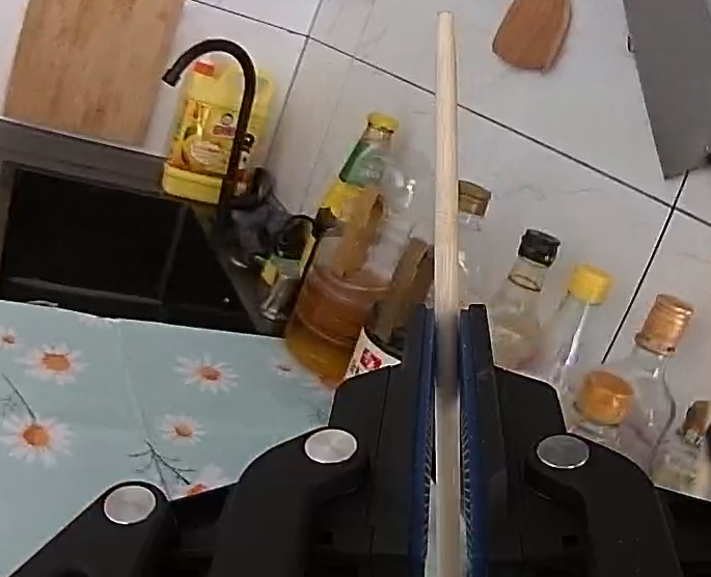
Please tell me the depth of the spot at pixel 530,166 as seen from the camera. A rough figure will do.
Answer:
23 inches
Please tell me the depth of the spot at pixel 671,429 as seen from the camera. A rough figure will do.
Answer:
16 inches
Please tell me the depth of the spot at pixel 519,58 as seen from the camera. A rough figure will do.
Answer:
24 inches
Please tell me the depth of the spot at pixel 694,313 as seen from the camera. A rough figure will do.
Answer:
17 inches
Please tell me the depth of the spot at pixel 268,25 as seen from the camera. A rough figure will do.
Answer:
41 inches
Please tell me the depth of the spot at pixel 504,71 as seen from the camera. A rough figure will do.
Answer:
25 inches
